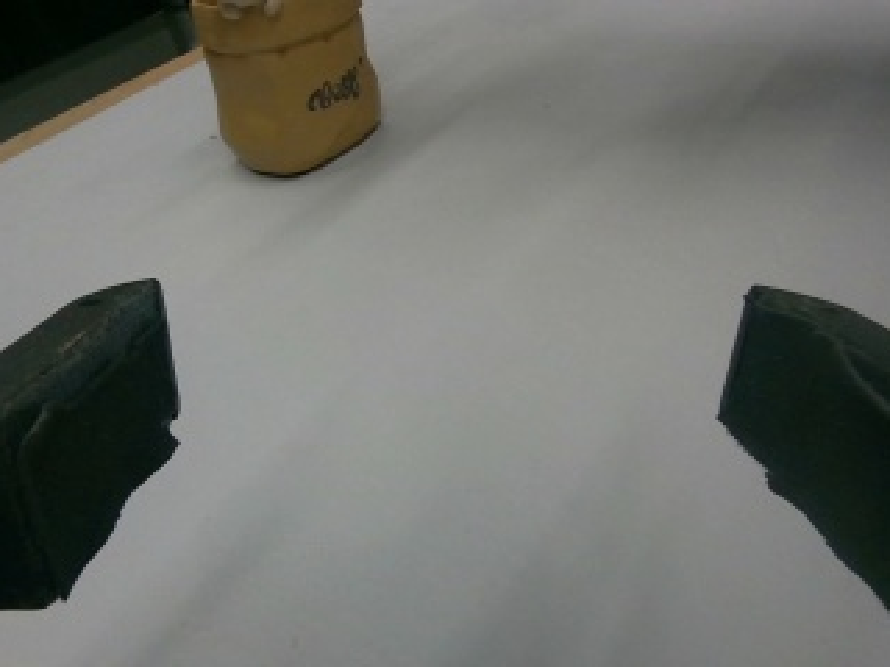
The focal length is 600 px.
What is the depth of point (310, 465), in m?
0.174
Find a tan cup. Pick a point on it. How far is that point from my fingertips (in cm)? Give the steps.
Where the fingertips would meet: pixel (460, 367), depth ≈ 11.2 cm
Tan cup: pixel (296, 90), depth ≈ 27.1 cm
Ahead = object depth − fingertip depth = 27.1 − 11.2 = 15.9 cm
Right of the fingertips ≈ -5.9 cm
Down from the fingertips ≈ -11.6 cm
Straight-line distance = √(ahead² + right² + down²) = √(15.9² + (-5.9)² + (-11.6)²) = 20.5 cm
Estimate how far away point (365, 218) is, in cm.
26.4
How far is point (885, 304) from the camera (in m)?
0.184
